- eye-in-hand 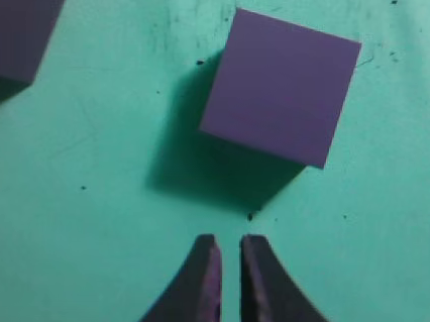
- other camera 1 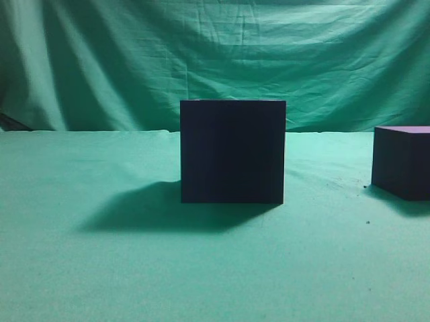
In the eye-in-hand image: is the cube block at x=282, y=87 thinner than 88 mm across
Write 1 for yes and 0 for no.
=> 1
